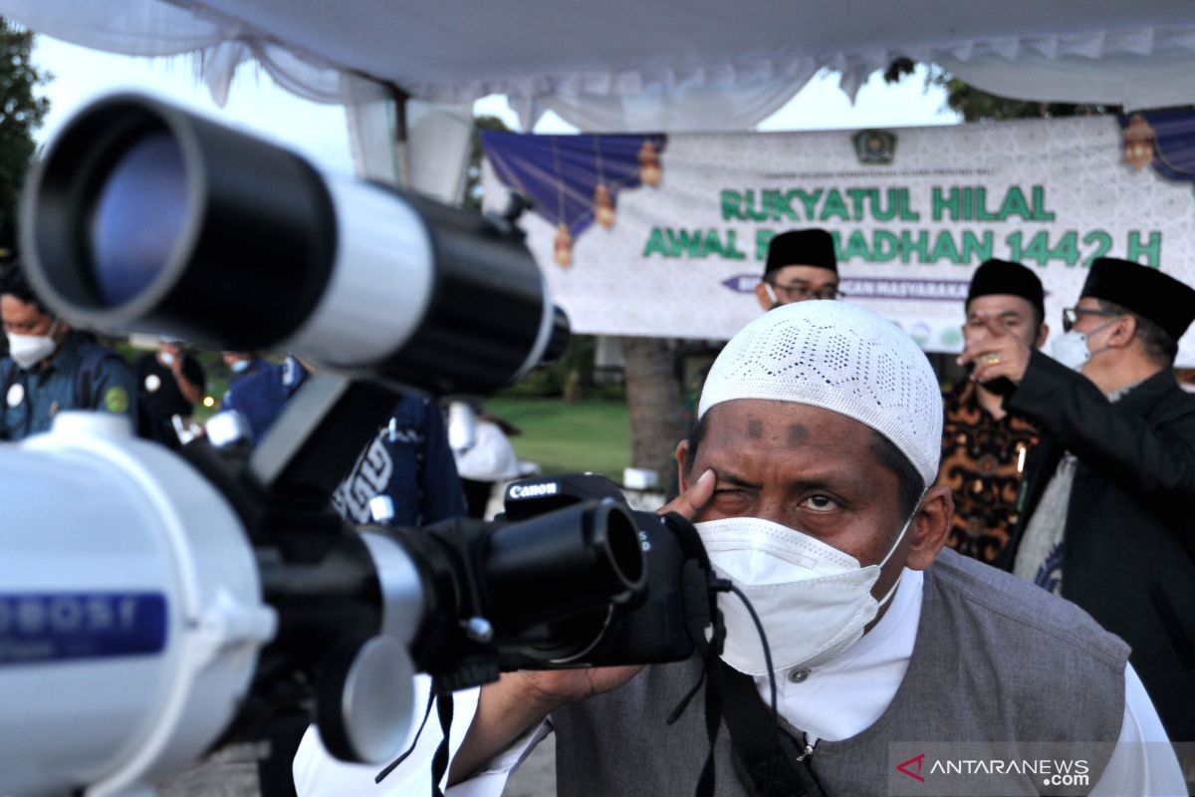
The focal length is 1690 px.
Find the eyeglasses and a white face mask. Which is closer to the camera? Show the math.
Eyeglasses: pixel (806, 292), depth ≈ 258.5 cm
White face mask: pixel (789, 593), depth ≈ 136.9 cm
Depths: 136.9 < 258.5
Closer to the camera: white face mask
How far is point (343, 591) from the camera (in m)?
0.988
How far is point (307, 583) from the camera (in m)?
0.977
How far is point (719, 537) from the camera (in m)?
1.386
